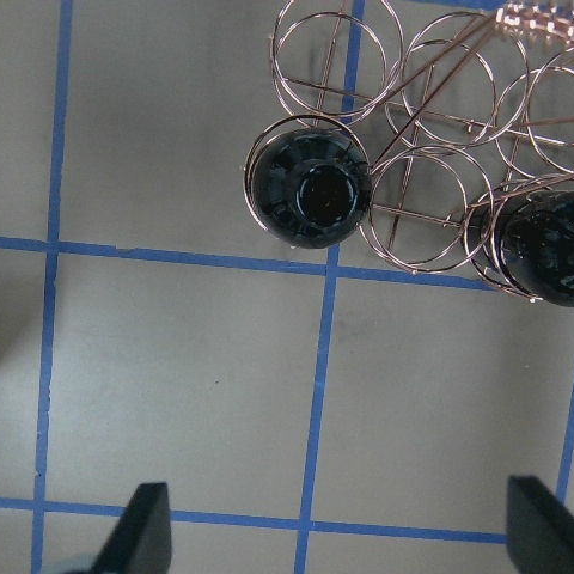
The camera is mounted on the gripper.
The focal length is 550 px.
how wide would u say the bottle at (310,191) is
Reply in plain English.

The true width of the bottle at (310,191) is 6.9 centimetres.

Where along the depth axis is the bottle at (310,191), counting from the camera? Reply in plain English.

The bottle at (310,191) has a depth from the camera of 22.4 centimetres.

